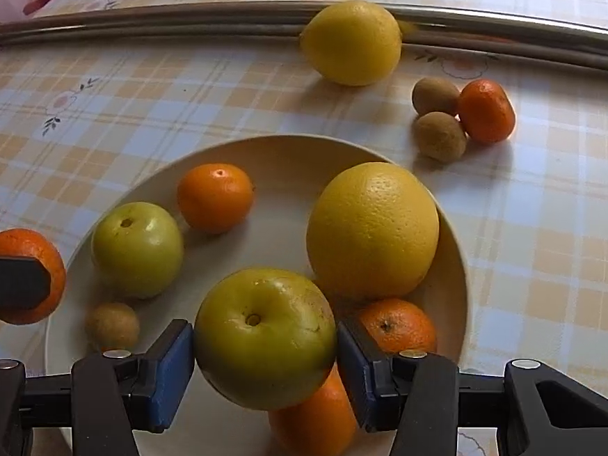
Input: Does the lemon miss out on being the less distant of it and the green apple from the lens?
Output: yes
Input: Someone says the green apple is farther from the camera than the tangerine near column 486, row 110. Are they right?
Output: no
Input: Hit the tangerine near column 486, row 110 from its left side, as seen in the image: would it move toward the picture's middle?
Output: no
Input: In image coordinates where y increases downward, which object has the bigger y value: the tangerine near column 486, row 110 or the green apple?
Output: the green apple
Input: Where should a text box go to avoid covering the plate near column 453, row 280, left or right?
Output: left
